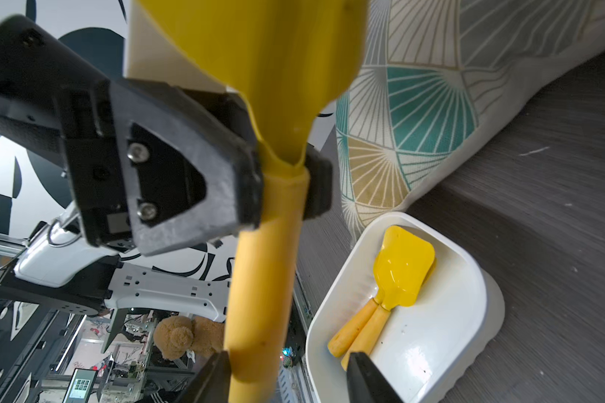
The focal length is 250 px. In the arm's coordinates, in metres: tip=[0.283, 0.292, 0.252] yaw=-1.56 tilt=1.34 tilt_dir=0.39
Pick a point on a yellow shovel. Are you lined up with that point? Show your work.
Yellow shovel: at (403, 264)
Spot straight below the gripper: (297, 362)
Offset right in the image ≈ -0.071 m, ignoring height (the point only appears right of the landing spot because of the viewpoint)
Offset up in the image ≈ 0.133 m
Image right, in the arm's axes = (cos(yaw), sin(yaw)) = (cos(-1.56), sin(-1.56)) = (0.011, -1.000)
Image up, in the arm's axes = (-sin(yaw), cos(yaw)) = (1.000, 0.011)
Move = offset right × image right + offset up × image up = -0.071 × (0.011, -1.000) + 0.133 × (1.000, 0.011) = (0.132, 0.072) m
Target = tip + move = (0.283, 0.292) + (0.132, 0.072) = (0.415, 0.364) m
Length of the move = √(0.132² + 0.072²) = 0.150 m
Lined up (within 0.02 m)? 0.150 ≥ 0.02, so no
